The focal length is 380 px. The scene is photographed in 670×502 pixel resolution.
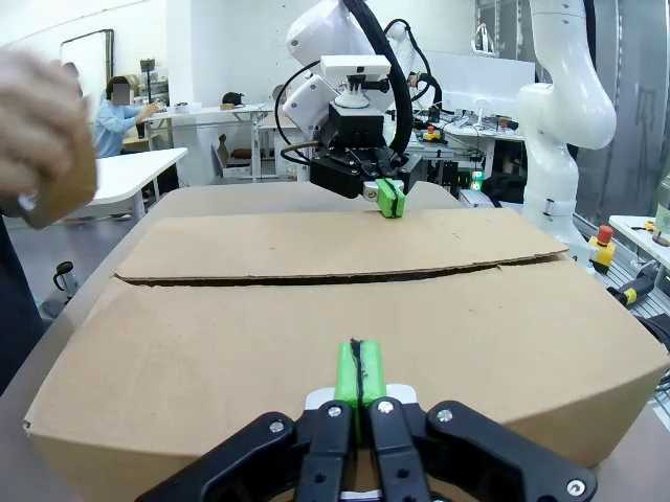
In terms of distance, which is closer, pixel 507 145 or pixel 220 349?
pixel 220 349

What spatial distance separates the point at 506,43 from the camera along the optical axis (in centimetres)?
396.1

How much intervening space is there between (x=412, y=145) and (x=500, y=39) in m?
3.439

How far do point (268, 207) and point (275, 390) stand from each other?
53.4cm

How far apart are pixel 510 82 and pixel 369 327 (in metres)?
2.180

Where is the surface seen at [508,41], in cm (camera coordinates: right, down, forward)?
(222.1, -271.1, 388.6)

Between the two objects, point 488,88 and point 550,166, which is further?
point 488,88

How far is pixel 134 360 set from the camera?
0.167m

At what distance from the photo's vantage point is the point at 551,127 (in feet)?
1.940

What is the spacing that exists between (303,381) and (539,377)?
11.3 cm

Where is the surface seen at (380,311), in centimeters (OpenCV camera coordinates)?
(2.7, 3.1, 20.9)

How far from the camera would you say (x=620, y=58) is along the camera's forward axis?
2311 mm

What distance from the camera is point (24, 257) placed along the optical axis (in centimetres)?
237.4

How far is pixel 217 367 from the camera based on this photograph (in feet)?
0.546

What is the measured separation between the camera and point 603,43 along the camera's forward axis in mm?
2410

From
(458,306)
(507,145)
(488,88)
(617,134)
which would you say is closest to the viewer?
(458,306)

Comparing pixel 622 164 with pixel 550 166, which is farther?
pixel 622 164

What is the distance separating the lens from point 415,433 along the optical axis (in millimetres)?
101

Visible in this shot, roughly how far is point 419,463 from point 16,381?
14.83 inches

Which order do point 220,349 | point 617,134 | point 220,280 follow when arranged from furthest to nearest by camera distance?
point 617,134 → point 220,280 → point 220,349

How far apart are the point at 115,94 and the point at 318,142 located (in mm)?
3365

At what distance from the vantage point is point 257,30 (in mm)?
4351

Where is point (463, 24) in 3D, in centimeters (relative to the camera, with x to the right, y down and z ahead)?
(185.7, -328.4, 445.7)
